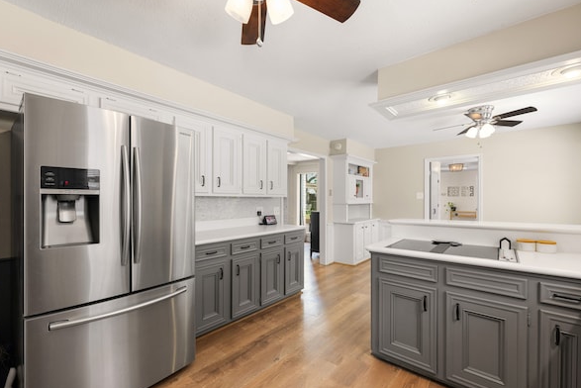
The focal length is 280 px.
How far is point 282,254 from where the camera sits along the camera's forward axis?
3427mm

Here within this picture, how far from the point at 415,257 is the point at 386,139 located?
4.17 m

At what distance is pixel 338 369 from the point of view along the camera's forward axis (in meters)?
2.13

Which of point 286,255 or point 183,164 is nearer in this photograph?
point 183,164

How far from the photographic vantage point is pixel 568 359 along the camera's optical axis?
1529mm

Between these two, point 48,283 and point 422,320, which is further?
point 422,320

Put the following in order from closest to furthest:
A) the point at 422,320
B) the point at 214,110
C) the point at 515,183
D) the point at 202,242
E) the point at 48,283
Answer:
1. the point at 48,283
2. the point at 422,320
3. the point at 202,242
4. the point at 214,110
5. the point at 515,183

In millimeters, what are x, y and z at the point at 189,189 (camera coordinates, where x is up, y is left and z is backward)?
(31, 764, -2089)

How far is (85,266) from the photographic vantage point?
61.1 inches

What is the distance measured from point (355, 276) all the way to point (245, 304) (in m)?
2.34

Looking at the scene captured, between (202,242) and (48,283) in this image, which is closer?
(48,283)

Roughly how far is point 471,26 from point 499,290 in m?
1.84

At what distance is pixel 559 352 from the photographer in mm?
1553

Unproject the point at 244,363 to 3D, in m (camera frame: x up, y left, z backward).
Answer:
(-1.36, 0.37, -2.19)

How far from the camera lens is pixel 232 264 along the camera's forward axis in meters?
2.78

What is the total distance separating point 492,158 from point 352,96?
375cm

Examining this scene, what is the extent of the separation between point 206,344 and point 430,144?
577 cm

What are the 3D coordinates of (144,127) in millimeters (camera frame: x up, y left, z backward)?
(438, 966, -1828)

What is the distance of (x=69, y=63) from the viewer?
2.05 m

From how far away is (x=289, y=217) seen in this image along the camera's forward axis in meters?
8.47

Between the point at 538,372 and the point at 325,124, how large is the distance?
3728 mm

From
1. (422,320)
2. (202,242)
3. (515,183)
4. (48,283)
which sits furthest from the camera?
(515,183)

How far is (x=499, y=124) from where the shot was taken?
3.77 metres
